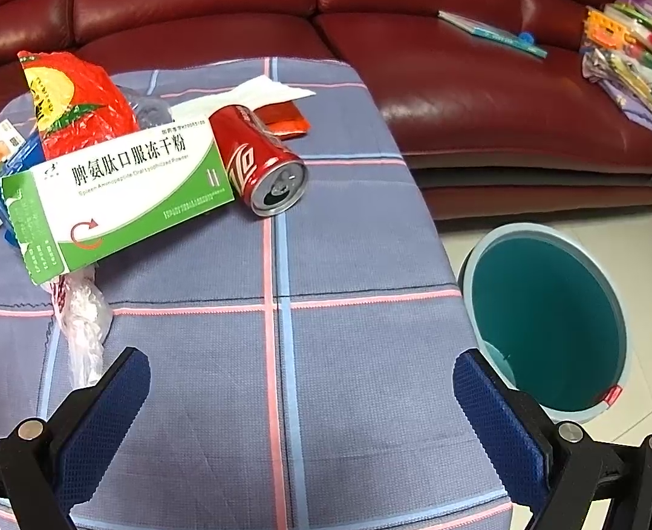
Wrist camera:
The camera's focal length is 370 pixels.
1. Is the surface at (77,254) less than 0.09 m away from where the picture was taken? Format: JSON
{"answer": false}
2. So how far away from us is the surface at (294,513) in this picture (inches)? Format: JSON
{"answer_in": 6.9}
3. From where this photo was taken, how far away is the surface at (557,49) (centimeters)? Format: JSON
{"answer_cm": 93.2}
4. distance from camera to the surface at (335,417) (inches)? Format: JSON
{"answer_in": 8.3}
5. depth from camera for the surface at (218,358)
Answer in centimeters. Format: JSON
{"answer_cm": 22.7}
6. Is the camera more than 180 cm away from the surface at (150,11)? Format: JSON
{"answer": false}
